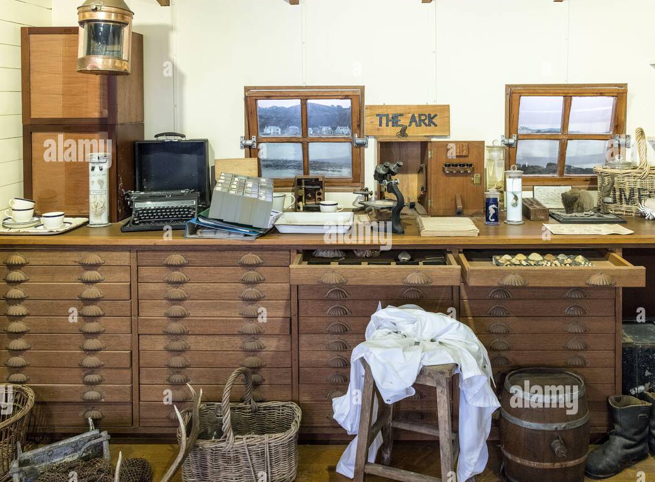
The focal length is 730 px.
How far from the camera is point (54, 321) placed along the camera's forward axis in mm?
4196

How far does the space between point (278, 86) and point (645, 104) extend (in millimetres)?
2444

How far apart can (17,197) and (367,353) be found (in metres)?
2.69

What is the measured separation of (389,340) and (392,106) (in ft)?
6.35

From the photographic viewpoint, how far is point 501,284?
144 inches

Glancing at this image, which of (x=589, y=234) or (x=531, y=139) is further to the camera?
(x=531, y=139)

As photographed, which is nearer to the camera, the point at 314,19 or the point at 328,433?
the point at 328,433

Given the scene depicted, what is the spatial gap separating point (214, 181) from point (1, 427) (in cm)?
211

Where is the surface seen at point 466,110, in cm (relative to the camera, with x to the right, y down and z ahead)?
(93, -87, 491)

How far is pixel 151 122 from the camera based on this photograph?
5081 mm

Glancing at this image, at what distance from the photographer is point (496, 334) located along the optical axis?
3.99m

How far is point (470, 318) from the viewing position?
400 centimetres

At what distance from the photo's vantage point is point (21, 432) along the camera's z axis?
3881 millimetres

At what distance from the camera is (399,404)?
13.3 ft

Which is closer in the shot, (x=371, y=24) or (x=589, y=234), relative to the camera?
(x=589, y=234)

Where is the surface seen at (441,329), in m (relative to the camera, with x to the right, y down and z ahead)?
(0.55, 0.43, 3.50)

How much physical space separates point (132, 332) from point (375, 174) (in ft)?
5.37

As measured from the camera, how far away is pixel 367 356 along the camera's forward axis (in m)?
3.33

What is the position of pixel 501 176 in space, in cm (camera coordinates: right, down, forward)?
(117, -44, 491)

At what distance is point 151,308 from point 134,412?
609 mm

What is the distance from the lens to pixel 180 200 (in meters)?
4.50
